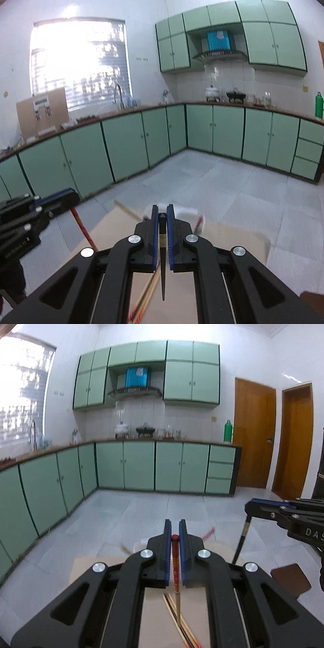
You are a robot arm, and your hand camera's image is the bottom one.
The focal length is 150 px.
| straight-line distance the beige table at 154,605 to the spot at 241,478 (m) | 2.74 |
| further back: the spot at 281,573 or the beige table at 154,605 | spot at 281,573 |
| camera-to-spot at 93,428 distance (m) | 2.53 |
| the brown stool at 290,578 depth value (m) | 0.48 |
